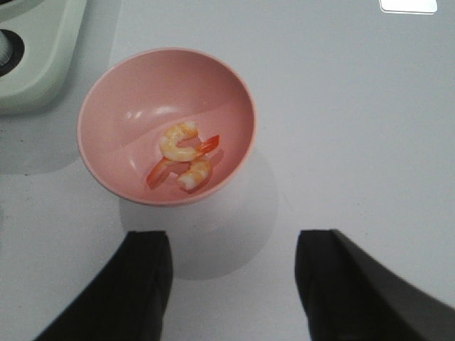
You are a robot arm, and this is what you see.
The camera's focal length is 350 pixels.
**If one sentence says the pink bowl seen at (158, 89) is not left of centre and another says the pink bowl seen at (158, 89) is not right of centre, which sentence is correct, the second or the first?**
The second

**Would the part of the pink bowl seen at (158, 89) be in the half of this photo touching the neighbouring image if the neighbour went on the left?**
Yes

